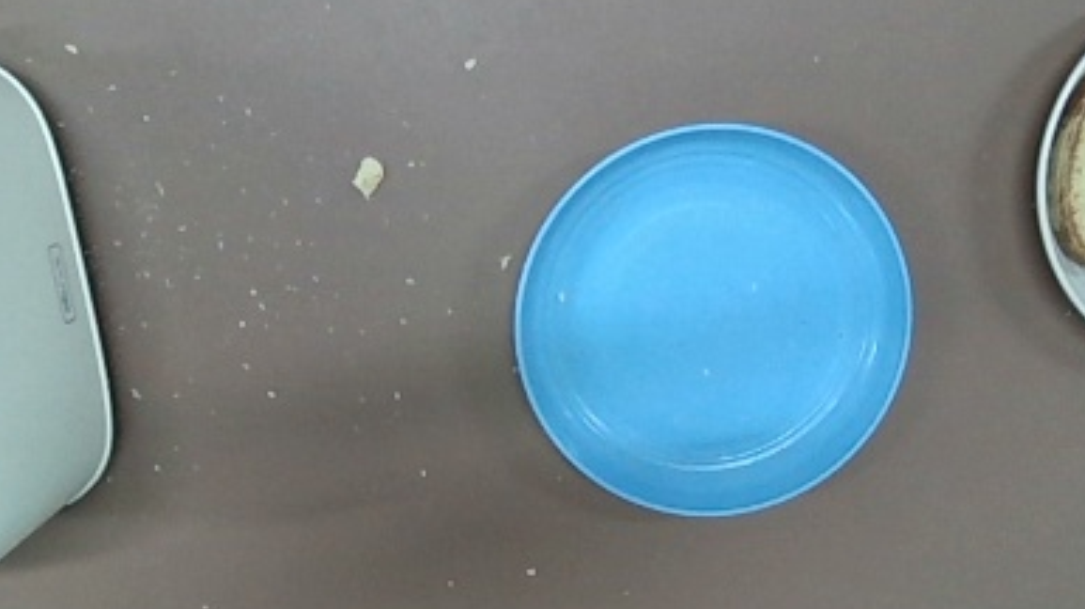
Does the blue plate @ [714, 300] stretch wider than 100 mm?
Yes.
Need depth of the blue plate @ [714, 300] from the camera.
562 mm.
